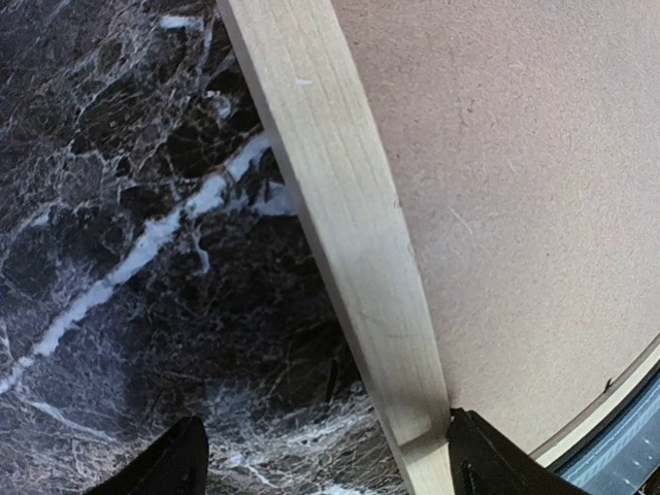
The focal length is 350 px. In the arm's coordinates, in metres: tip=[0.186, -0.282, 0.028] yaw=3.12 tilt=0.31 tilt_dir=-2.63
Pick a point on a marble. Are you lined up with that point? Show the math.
Marble: pixel (163, 298)
Going straight down, the gripper lands at: (314, 400)
Offset right in the image ≈ -0.041 m
Offset up in the image ≈ 0.041 m
Image right, in the arm's axes = (cos(yaw), sin(yaw)) = (cos(3.12), sin(3.12)) = (-1.000, 0.022)
Image up, in the arm's axes = (-sin(yaw), cos(yaw)) = (-0.022, -1.000)
Move = offset right × image right + offset up × image up = -0.041 × (-1.000, 0.022) + 0.041 × (-0.022, -1.000) = (0.040, -0.042) m
Target = tip + move = (0.186, -0.282) + (0.040, -0.042) = (0.226, -0.324) m
Length of the move = √(0.040² + (-0.042)²) = 0.058 m
Lined up (within 0.02 m)? 0.058 ≥ 0.02, so no
